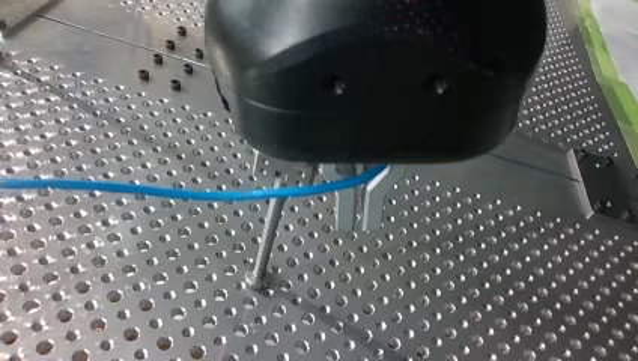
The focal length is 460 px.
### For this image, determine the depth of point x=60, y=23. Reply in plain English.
From where the picture was taken, point x=60, y=23 is about 17.8 inches away.

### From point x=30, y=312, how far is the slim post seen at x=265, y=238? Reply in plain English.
In the real scene, point x=30, y=312 and the slim post seen at x=265, y=238 are separated by 5.6 inches, point to point.

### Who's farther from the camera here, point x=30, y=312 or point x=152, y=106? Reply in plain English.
Of point x=30, y=312 and point x=152, y=106, the one with the larger depth is point x=152, y=106.

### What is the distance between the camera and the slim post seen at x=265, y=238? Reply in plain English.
Looking through the camera, the slim post seen at x=265, y=238 is about 10.9 inches away.

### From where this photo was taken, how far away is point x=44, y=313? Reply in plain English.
The range from the camera to point x=44, y=313 is 10.5 inches.

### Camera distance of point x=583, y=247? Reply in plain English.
Along the camera's viewing axis, point x=583, y=247 is 16.3 inches out.

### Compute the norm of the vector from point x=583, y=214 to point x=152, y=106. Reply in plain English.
Going straight from point x=583, y=214 to point x=152, y=106 covers 16.4 inches.

